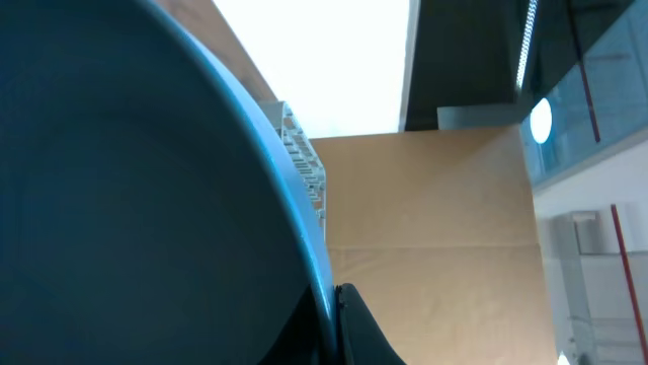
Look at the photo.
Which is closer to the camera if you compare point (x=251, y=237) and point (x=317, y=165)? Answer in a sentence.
Point (x=251, y=237) is closer to the camera.
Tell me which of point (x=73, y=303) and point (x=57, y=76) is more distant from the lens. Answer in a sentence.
That would be point (x=73, y=303).
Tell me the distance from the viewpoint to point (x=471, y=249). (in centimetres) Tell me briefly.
Estimated at 106.7 centimetres.
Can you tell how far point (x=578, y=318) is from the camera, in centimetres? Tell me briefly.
Depth: 238.8 centimetres.
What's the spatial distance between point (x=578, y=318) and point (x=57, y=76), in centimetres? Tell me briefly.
Somewhere around 316.4 centimetres.
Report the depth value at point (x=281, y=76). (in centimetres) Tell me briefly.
85.6 centimetres or so.
